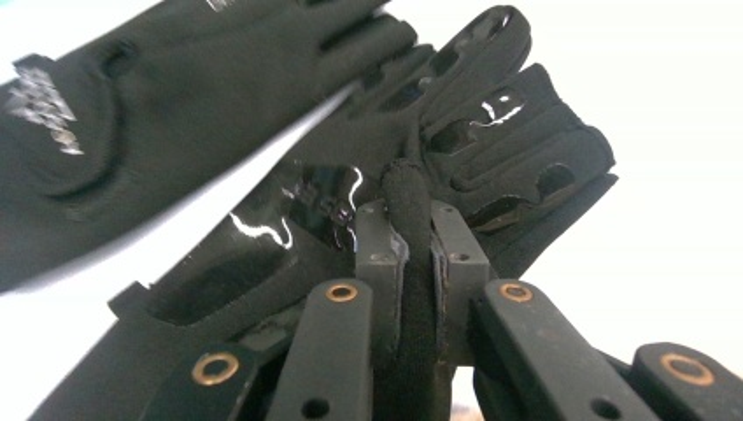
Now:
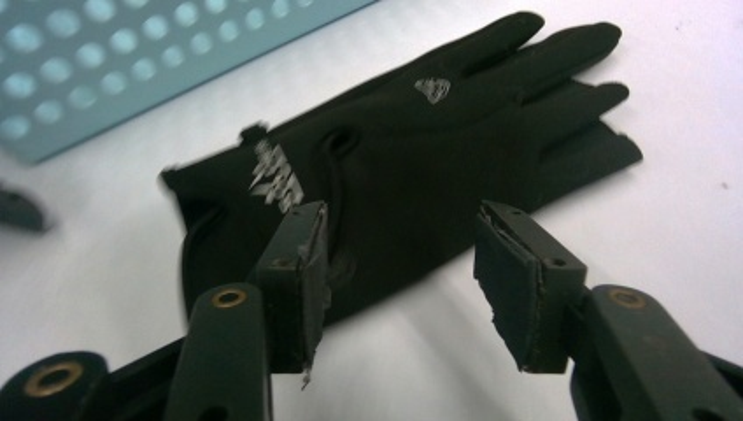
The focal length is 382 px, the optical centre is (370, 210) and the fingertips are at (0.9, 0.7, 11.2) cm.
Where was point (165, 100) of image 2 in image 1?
out of view
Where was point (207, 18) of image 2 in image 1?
out of view
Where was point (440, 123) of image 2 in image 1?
[219, 29]
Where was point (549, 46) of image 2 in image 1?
out of view
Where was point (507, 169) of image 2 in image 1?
[287, 69]
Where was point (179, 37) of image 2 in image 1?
out of view
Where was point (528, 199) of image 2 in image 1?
[306, 90]
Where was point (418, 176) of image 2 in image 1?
[195, 83]
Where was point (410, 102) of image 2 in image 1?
[192, 11]
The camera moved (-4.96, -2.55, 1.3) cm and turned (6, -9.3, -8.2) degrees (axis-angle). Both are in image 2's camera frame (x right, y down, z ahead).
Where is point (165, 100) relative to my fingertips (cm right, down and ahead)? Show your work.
Match in image 1: out of view, so can't triangulate
Depth ~ 20.0 cm
Right of the camera = (x - centre x) * depth / focal length = (165 - 370) * 20.0 / 382 = -10.7 cm
Down from the camera = (y - centre y) * depth / focal length = (100 - 210) * 20.0 / 382 = -5.8 cm
From the fingertips = (right, down, depth) - fingertips = (-10.7, -5.8, 20.0) - (0.9, 0.7, 11.2) = (-11.6, -6.5, 8.8) cm
Between the fingers? no
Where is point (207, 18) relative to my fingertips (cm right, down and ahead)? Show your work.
Match in image 1: out of view, so can't triangulate
Depth ~ 18.3 cm
Right of the camera = (x - centre x) * depth / focal length = (207 - 370) * 18.3 / 382 = -7.8 cm
Down from the camera = (y - centre y) * depth / focal length = (18 - 210) * 18.3 / 382 = -9.2 cm
From the fingertips = (right, down, depth) - fingertips = (-7.8, -9.2, 18.3) - (0.9, 0.7, 11.2) = (-8.7, -9.9, 7.1) cm
Between the fingers? no
